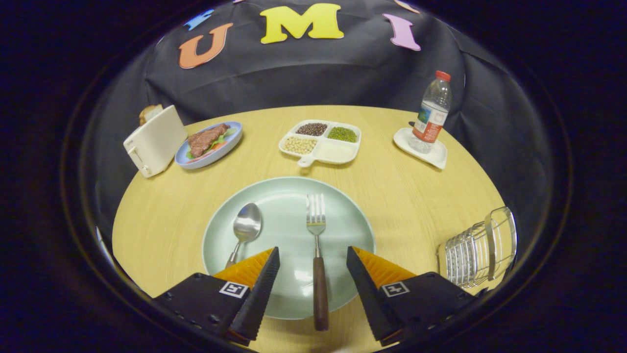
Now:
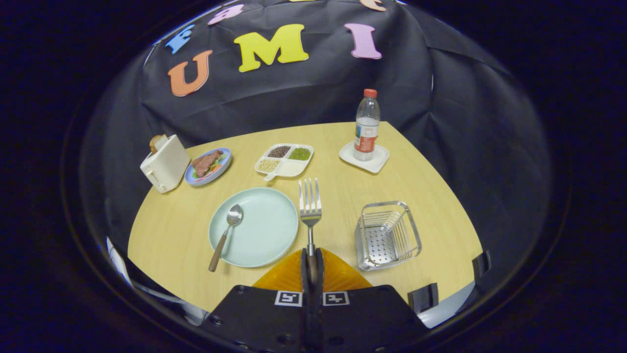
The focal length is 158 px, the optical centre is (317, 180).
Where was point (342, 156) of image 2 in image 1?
[398, 144]
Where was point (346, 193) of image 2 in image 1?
[416, 192]
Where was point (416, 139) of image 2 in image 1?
hidden
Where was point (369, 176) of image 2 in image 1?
[435, 173]
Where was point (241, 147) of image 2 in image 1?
[256, 121]
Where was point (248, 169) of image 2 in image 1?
[267, 148]
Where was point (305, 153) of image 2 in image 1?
[350, 134]
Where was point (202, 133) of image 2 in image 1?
[208, 109]
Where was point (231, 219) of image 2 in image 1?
[243, 231]
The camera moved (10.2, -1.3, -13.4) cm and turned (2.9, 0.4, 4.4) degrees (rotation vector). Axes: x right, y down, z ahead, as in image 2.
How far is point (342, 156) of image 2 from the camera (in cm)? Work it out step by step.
In image 1: (398, 144)
Lens distortion: too large to triangulate
Depth: about 46.3 cm
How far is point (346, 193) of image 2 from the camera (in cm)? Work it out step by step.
In image 1: (416, 192)
Lens distortion: too large to triangulate
Depth: about 36.6 cm
